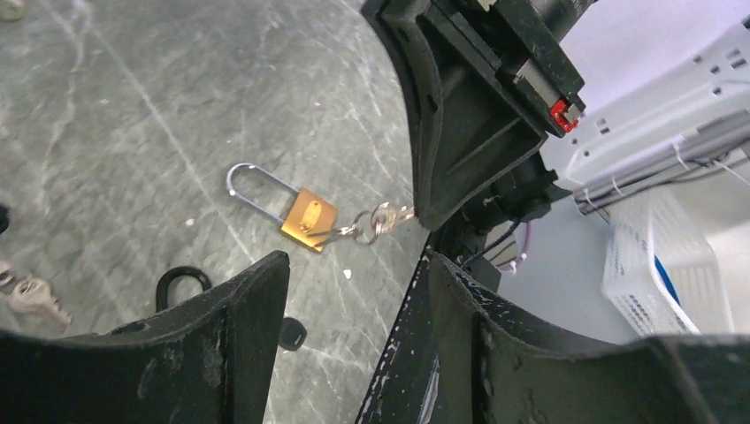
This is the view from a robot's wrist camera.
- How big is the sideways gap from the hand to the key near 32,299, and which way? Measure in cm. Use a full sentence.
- The sideways correction needed to align the end effector with the key near 32,299 is 22.5 centimetres left.
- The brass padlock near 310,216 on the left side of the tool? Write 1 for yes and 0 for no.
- 1
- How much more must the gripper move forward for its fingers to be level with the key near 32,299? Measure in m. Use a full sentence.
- The approach-axis offset between the TCP and the key near 32,299 is 0.033 metres.
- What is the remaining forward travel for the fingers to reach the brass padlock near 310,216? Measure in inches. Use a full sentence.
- Depth-wise, along the approach, the brass padlock near 310,216 lies in front of the fingers by 6.4 inches.
